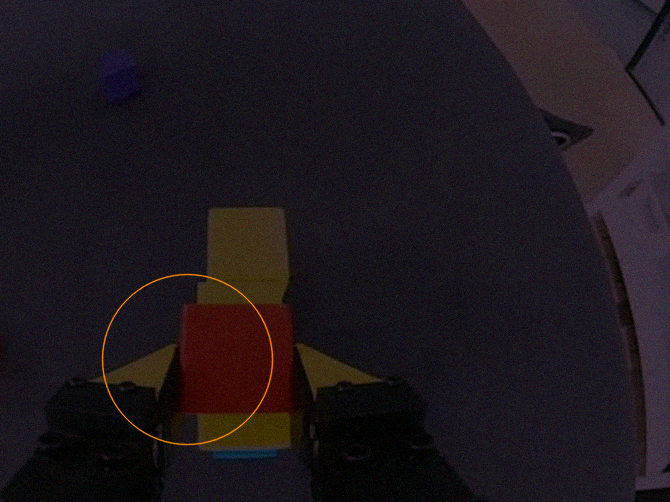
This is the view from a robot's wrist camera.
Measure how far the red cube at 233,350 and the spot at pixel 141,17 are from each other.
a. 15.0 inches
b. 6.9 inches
a
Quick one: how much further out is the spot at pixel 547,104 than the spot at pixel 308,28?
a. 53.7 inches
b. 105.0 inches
a
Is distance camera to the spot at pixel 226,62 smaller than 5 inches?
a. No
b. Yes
a
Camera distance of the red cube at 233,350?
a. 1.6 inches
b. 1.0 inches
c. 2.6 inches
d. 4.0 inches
d
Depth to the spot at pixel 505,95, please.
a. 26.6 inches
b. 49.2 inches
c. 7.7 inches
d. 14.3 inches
d
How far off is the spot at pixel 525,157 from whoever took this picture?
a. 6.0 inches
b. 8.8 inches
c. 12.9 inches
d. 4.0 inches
c
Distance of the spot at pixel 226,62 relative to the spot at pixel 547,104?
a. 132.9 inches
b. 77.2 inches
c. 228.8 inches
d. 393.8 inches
b
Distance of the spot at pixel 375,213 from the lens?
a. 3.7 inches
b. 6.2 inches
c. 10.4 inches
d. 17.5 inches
c
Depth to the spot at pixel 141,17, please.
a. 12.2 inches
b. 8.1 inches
a
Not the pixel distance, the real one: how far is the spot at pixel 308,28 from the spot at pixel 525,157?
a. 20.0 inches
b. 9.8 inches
b
